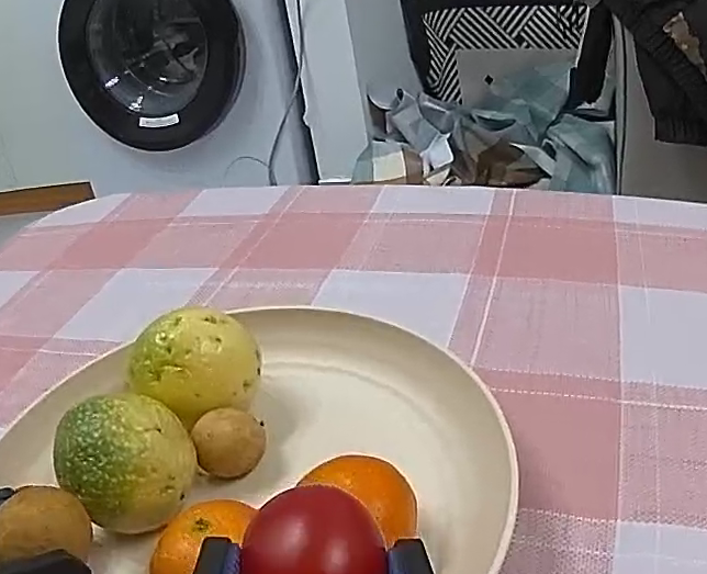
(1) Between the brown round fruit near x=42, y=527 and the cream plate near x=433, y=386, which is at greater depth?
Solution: cream plate
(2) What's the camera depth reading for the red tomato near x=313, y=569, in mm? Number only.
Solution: 111
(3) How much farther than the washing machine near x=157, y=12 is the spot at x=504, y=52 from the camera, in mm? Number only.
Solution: 277
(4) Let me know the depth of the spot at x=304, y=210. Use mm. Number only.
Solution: 471
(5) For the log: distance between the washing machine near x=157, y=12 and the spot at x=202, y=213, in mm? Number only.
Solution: 1201
